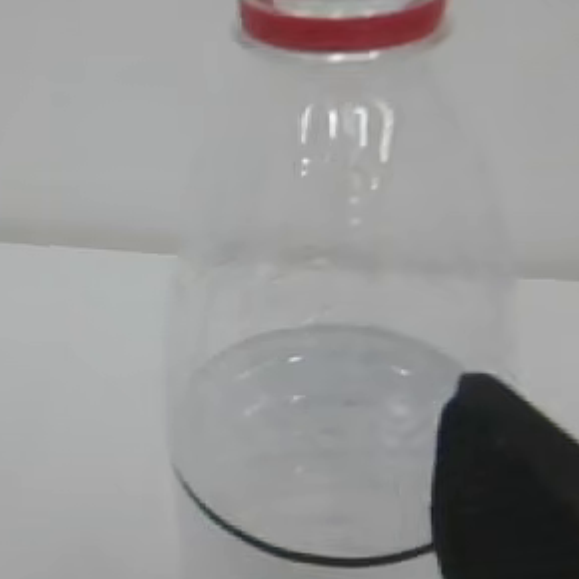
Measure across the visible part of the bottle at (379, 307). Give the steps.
Real span ≈ 14.3 cm
Edges: (170, 307), (506, 307)
Span in the image = 506 - 170 = 336 px
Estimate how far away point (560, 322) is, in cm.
40.4
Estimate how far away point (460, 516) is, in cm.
10.8
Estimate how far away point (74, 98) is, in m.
0.462
